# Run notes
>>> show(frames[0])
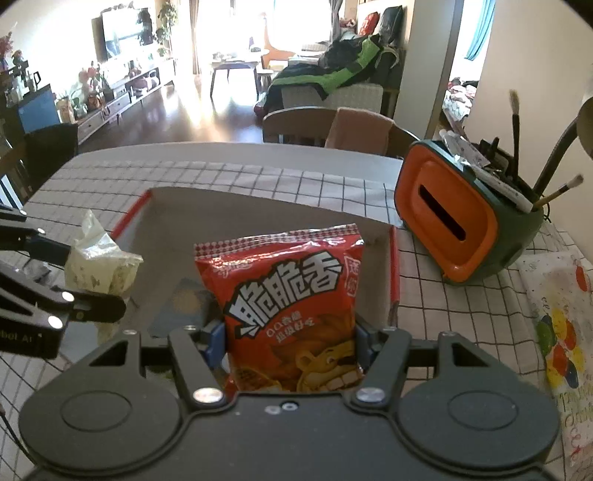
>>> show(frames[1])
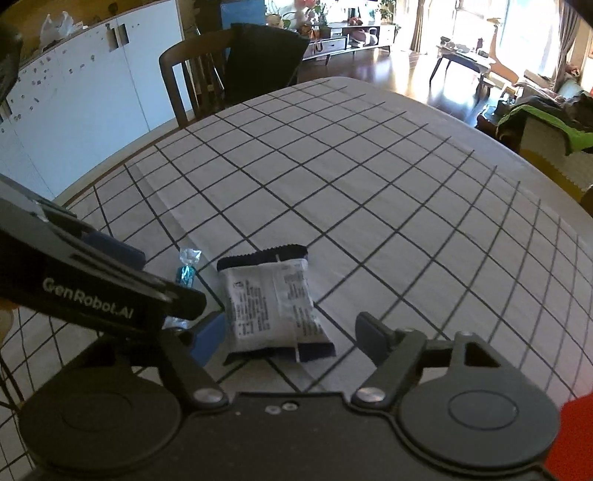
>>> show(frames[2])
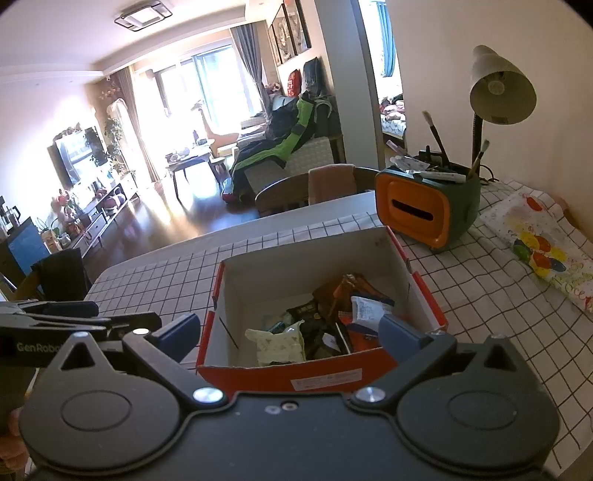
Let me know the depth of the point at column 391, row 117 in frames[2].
3.121 m
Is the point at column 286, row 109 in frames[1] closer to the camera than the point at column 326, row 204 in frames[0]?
yes
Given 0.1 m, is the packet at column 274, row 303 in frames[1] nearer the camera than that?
no
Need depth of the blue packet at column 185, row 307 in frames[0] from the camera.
0.279 m
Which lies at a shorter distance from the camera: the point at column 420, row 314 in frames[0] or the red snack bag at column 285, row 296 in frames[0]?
the red snack bag at column 285, row 296 in frames[0]
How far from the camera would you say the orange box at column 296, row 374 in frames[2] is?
0.262 m
